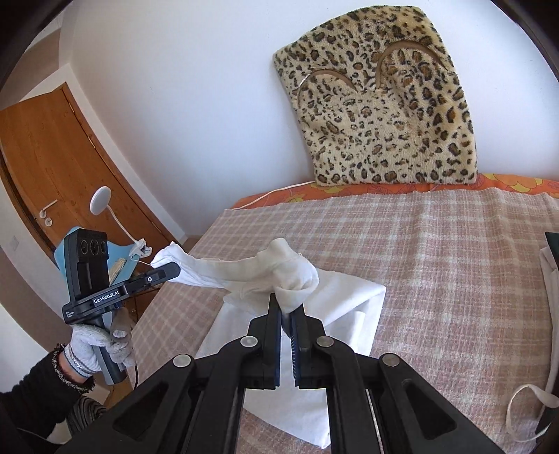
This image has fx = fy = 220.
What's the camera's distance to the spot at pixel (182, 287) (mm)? 494
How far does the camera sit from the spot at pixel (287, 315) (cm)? 10.4
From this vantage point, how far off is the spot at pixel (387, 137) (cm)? 33.1
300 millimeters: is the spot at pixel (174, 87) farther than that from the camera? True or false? True
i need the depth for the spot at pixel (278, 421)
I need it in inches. 6.7
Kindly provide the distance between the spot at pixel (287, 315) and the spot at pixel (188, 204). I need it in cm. 133.4
